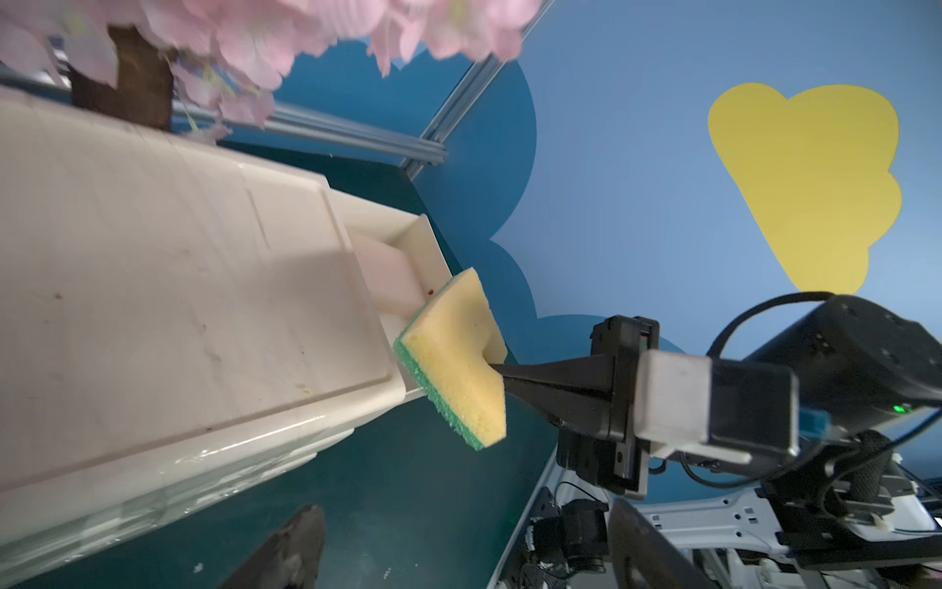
claw tip to the sponge located at [455, 363] distance (inches): 3.0
